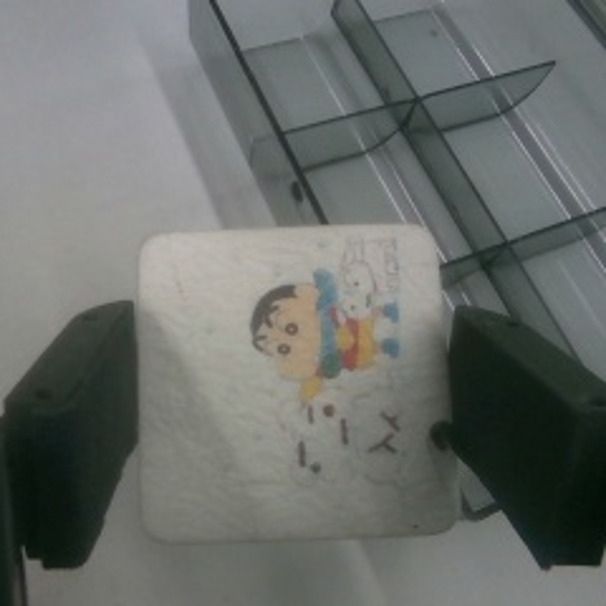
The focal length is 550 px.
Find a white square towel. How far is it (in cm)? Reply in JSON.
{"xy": [296, 397], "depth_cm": 8.5}
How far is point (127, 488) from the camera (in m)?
0.157
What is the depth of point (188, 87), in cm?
21.2
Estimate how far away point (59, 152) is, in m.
0.196
